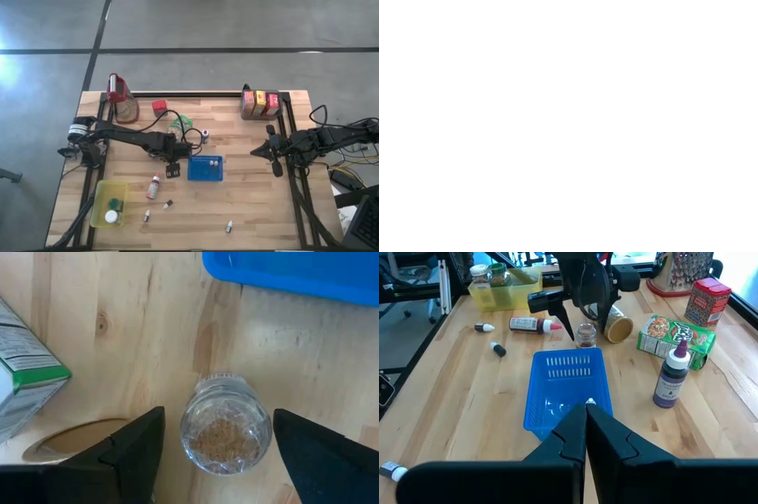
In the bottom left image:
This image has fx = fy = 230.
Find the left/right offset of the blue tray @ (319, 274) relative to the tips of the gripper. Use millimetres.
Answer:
58 millimetres right, approximately.
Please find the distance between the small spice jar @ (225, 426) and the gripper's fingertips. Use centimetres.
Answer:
I'd put it at 2.0 centimetres.
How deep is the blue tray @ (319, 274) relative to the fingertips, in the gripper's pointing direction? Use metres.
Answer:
0.047 metres in the pointing direction.
